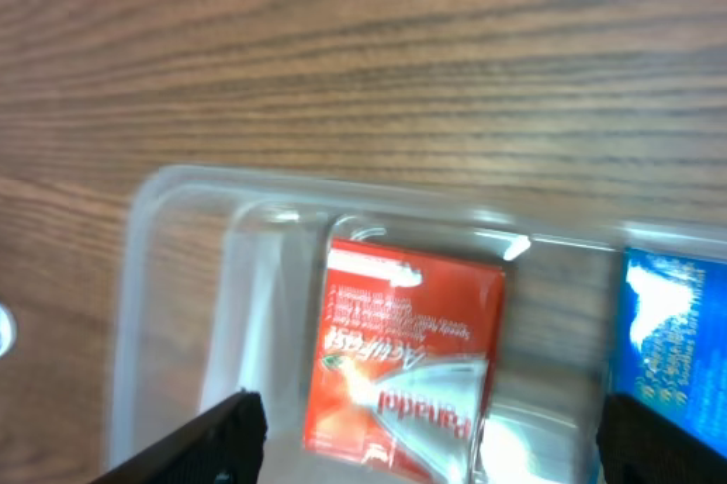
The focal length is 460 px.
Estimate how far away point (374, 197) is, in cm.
21.2
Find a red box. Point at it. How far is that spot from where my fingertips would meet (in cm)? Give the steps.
Where the fingertips would meet: at (423, 419), depth ≈ 9.5 cm
Red box: at (411, 303), depth ≈ 17.3 cm
Forward = object depth - fingertip depth = 17.3 - 9.5 = 7.8 cm
Right of the fingertips ≈ -0.5 cm
Down from the fingertips ≈ -1.5 cm
Total distance = √(forward² + right² + down²) = √(7.8² + (-0.5)² + (-1.5)²) = 8.0 cm
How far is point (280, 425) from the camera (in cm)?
23.3
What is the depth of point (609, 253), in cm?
18.6
